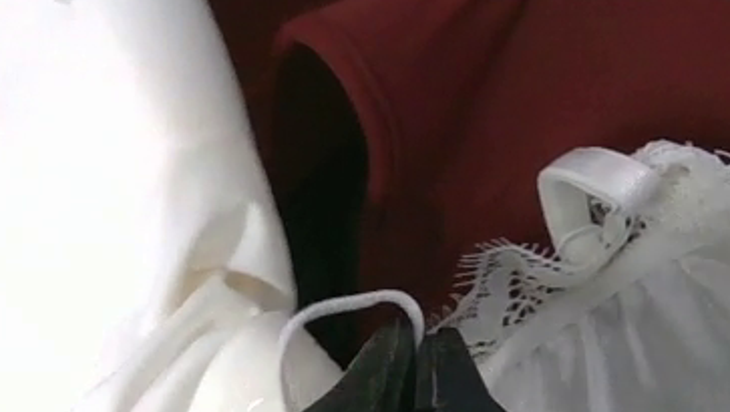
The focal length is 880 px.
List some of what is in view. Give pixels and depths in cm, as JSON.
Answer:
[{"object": "dark red garment", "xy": [433, 23], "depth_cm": 14.7}]

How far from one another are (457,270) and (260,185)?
3.7 centimetres

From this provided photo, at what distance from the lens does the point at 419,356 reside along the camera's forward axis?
12.5cm

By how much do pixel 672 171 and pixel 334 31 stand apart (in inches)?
2.29

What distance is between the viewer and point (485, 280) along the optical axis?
0.490 ft

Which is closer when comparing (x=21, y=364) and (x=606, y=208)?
(x=606, y=208)

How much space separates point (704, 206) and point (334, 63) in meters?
0.061

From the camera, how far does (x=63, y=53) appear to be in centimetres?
15.4

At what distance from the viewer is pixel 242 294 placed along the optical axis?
13.9 centimetres

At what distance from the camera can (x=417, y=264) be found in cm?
15.2

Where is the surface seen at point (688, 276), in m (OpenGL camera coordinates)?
(0.051, -0.011, -0.131)

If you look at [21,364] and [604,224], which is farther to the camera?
[21,364]

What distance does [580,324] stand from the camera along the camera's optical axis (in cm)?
14.3

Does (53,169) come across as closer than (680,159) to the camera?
No

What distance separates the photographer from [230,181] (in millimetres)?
140

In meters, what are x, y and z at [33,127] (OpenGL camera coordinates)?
(-0.057, 0.013, -0.159)

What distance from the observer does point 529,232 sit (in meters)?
0.148

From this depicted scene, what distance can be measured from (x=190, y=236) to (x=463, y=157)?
0.048m
